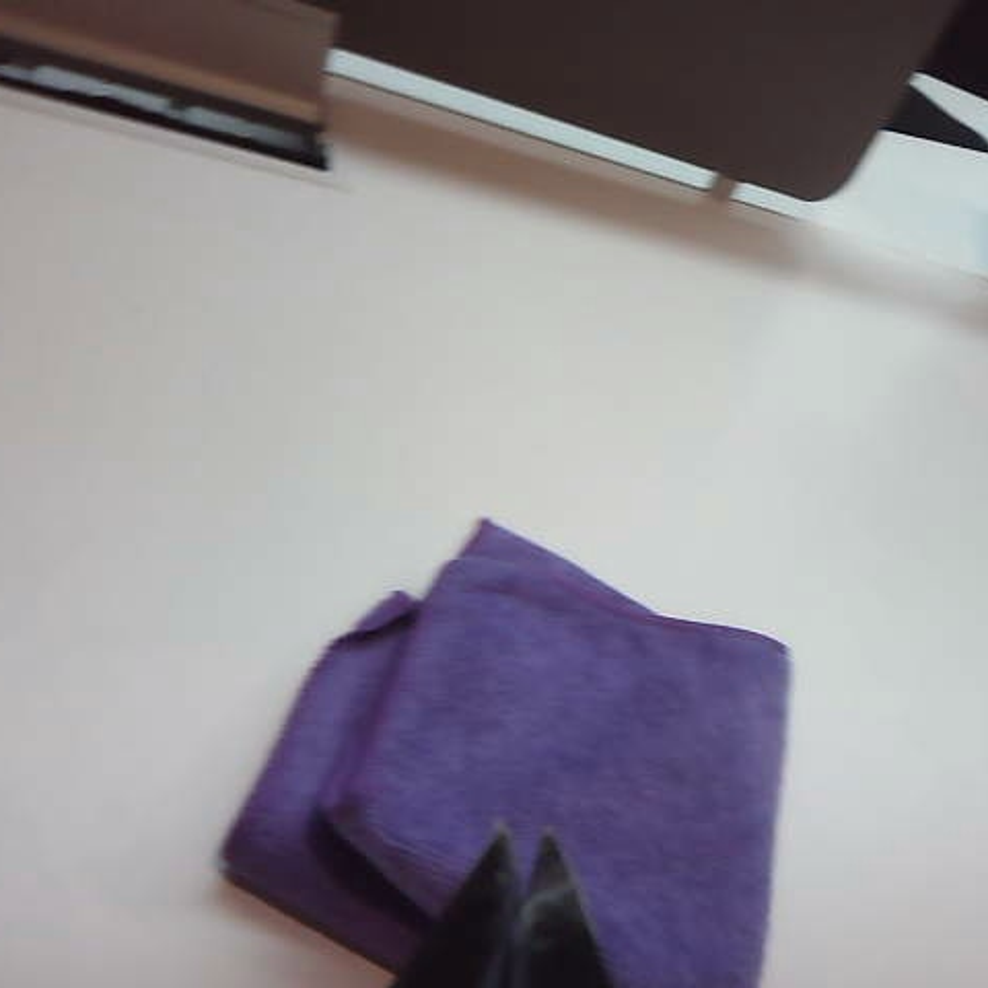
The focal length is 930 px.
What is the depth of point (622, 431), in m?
0.475
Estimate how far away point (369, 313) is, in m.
0.458
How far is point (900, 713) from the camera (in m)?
0.411
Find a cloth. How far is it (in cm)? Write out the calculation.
Location: (556, 750)
Opposite edges: (301, 689), (769, 883)
Apparent span = √((769 - 301)² + (883 - 689)²) = 507 px
Physical span ≈ 15.8 cm
Distance from the camera = focal length · physical span / apparent span = 930 · 15.8 / 507 = 29.0 cm
